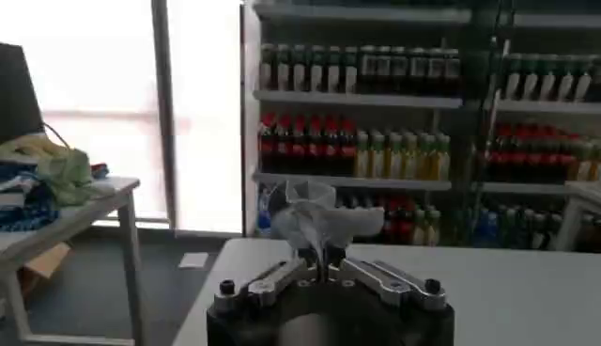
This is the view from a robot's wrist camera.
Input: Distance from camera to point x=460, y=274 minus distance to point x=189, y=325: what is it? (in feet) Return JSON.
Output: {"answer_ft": 0.5}
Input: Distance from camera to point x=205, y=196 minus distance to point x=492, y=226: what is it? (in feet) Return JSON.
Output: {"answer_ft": 2.3}
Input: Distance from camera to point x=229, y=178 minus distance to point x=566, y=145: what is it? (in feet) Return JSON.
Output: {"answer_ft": 2.3}
